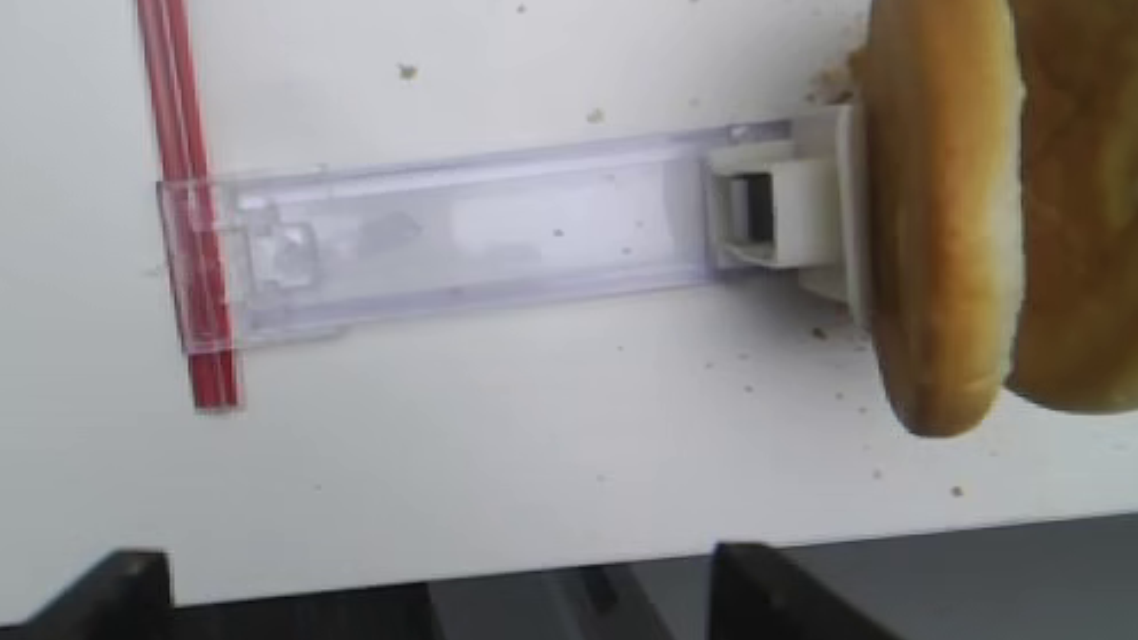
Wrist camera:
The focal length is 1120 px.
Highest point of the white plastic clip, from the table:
6.1 centimetres.
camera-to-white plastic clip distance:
21.0 centimetres.
